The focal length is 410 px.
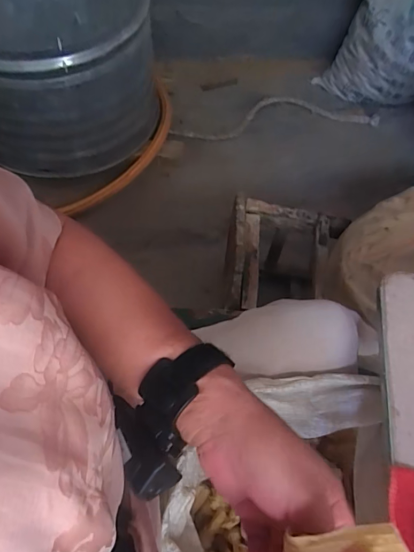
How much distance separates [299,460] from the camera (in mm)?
233

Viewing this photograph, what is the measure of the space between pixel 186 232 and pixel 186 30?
2.573 ft

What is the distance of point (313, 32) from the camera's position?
4.737 feet

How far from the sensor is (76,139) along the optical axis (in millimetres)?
1053

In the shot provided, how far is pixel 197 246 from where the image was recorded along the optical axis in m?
1.084

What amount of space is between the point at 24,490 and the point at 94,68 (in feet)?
3.147

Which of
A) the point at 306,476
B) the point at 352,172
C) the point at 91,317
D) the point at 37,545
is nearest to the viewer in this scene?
the point at 37,545

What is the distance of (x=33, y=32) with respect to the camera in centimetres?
82.4

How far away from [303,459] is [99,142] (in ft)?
3.313

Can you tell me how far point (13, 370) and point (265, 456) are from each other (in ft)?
0.478

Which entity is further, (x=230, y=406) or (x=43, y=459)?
(x=230, y=406)

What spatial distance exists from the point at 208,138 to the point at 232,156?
108mm

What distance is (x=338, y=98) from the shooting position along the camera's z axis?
4.653 ft

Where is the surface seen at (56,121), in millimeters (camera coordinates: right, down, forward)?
(-360, -362, 1004)

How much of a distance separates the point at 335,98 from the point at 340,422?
4.177 feet

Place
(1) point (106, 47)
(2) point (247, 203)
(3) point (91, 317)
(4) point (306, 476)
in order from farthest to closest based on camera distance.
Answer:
(1) point (106, 47) > (2) point (247, 203) > (3) point (91, 317) > (4) point (306, 476)

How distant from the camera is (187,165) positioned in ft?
4.021

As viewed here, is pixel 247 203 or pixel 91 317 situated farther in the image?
pixel 247 203

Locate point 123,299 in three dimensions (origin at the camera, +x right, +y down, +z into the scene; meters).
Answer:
(-0.060, 0.018, 0.290)

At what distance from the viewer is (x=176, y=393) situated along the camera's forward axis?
0.254 m

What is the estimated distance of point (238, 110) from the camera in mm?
1456

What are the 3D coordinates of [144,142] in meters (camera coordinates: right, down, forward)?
(-0.179, -0.373, 1.193)

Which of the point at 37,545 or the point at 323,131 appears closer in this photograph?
the point at 37,545
